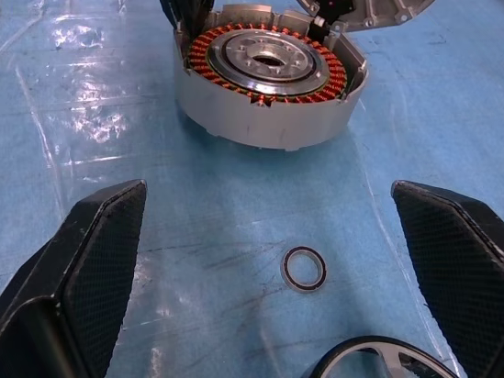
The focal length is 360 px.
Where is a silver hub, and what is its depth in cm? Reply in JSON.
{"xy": [264, 61], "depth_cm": 17.4}
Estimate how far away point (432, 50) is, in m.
0.28
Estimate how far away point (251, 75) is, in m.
0.16
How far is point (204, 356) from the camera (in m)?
0.13
